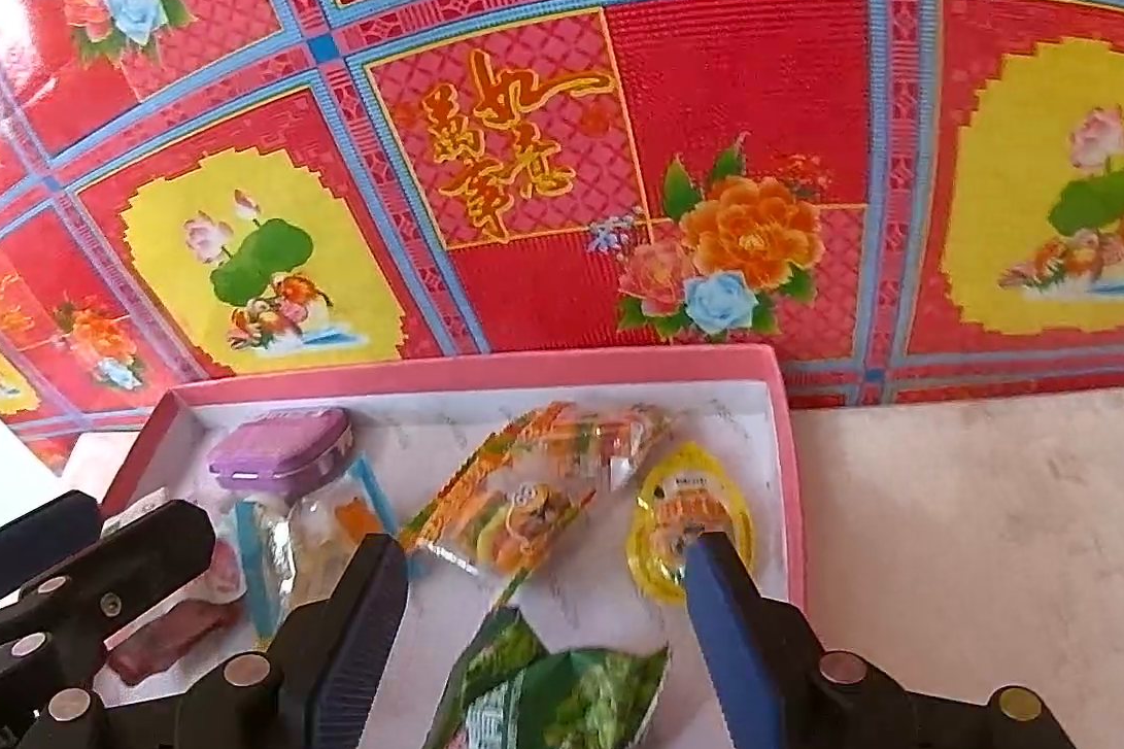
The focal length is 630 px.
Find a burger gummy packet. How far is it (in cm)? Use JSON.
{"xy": [522, 488], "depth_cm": 19.7}
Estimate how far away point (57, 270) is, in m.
0.228
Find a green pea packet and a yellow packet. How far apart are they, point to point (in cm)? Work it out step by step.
Green pea packet: at (528, 720), depth: about 14.1 cm
Yellow packet: at (688, 498), depth: about 18.3 cm
Difference in the image plane: about 6.8 cm
Depth difference = 18.3 - 14.1 = 4.2 cm
Distance = sqrt(difference in the image plane^2 + depth difference^2) = sqrt(6.8^2 + 4.2^2) = 8.0 cm
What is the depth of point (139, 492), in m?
0.254
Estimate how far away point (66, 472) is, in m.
0.314
